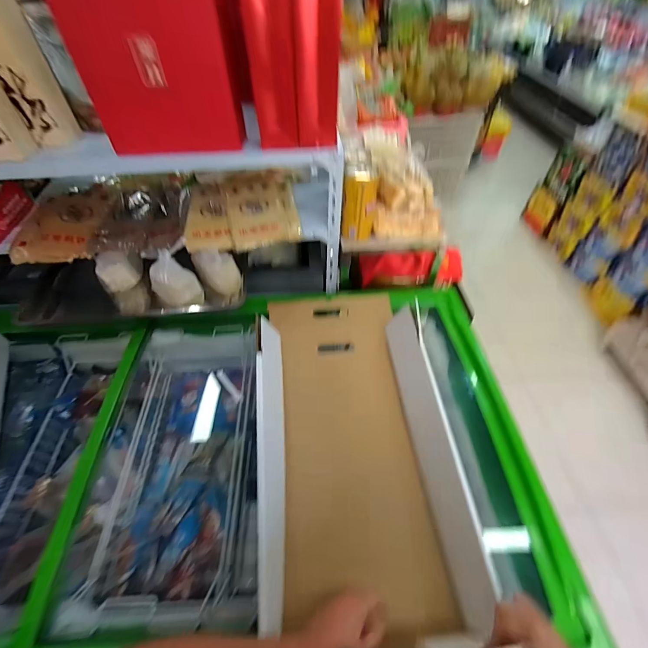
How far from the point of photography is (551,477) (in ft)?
4.818

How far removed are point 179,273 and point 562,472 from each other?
1717 mm

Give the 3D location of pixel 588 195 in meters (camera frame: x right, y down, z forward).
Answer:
(1.570, -0.774, 2.000)

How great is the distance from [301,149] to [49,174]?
688 mm

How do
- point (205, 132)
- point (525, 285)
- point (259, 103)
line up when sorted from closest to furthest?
1. point (259, 103)
2. point (205, 132)
3. point (525, 285)

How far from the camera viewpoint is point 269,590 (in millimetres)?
489

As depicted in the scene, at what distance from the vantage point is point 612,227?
6.143 feet

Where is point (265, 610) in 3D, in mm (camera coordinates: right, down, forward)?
(-84, 405, 471)

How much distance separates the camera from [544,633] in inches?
16.19

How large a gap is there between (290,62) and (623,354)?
6.560ft

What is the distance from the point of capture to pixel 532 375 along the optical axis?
1808 millimetres

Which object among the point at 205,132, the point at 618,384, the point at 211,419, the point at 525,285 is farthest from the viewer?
the point at 525,285

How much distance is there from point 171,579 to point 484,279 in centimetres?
256.5

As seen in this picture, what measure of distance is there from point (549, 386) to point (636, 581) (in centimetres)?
78.6

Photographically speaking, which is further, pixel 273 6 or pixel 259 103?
pixel 259 103

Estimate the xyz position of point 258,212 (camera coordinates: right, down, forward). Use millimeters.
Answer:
(-182, -309, 886)

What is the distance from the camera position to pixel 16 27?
25.61 inches

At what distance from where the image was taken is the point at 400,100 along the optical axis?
2256 mm

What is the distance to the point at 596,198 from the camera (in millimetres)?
1949

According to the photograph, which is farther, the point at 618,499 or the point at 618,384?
the point at 618,384

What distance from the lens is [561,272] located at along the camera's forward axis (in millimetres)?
2252

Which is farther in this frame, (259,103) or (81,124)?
(81,124)

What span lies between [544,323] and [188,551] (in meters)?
2.163
